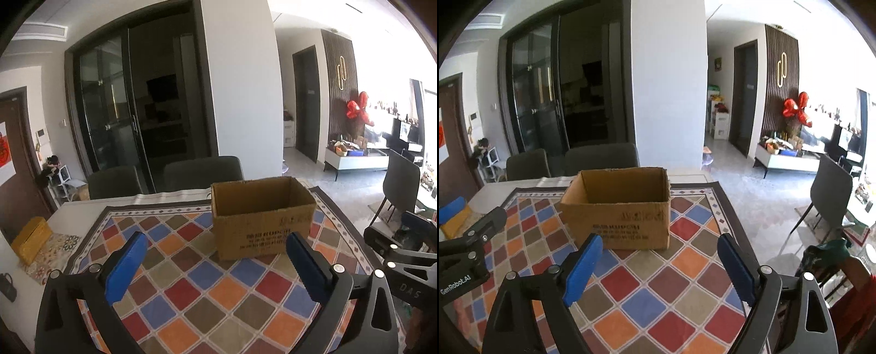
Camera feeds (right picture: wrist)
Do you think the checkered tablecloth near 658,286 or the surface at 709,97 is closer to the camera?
Comparing the checkered tablecloth near 658,286 with the surface at 709,97, the nearer to the camera is the checkered tablecloth near 658,286.
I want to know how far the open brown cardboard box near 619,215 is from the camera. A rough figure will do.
The distance from the camera to the open brown cardboard box near 619,215 is 0.3m.
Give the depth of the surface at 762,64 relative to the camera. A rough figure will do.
The surface at 762,64 is at a depth of 1.6m.
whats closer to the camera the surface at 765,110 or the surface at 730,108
In the depth comparison of the surface at 765,110 and the surface at 730,108, the closer one is the surface at 765,110.
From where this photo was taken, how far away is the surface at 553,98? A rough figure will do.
Along the camera's viewing axis, the surface at 553,98 is 1.2m out.
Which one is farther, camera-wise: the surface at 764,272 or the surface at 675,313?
Of the surface at 764,272 and the surface at 675,313, the one farther from the camera is the surface at 675,313.
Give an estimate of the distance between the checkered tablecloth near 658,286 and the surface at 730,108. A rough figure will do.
The distance separating the checkered tablecloth near 658,286 and the surface at 730,108 is roughly 3.5m.
